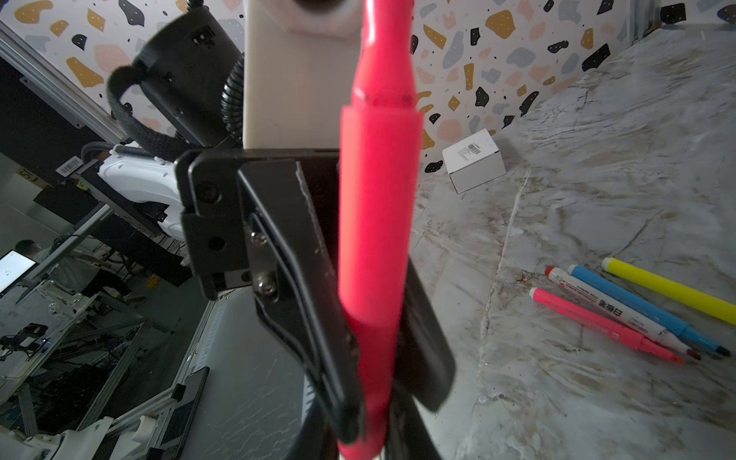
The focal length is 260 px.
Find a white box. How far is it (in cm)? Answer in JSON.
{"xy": [474, 161], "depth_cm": 47.0}
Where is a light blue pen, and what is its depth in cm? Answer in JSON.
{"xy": [638, 302], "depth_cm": 25.3}
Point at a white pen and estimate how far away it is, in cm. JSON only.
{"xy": [604, 307], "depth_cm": 26.5}
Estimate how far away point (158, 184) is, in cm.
27.0
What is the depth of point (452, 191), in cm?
52.6
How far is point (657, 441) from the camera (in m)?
0.205
